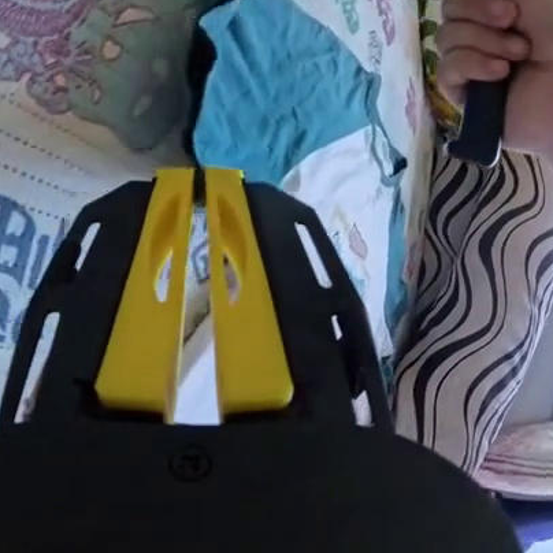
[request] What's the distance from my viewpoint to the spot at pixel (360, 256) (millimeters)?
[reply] It's roughly 562 millimeters from the lens.
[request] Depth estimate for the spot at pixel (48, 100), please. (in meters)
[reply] Roughly 0.154 meters.
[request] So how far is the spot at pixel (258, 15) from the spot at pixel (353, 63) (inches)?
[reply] Around 8.7 inches, point to point.
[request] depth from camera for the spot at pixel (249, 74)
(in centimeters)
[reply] It's roughly 28.6 centimeters from the lens.
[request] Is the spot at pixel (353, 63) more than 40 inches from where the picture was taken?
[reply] No
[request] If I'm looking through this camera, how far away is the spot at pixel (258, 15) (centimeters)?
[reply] 27.6 centimeters or so.
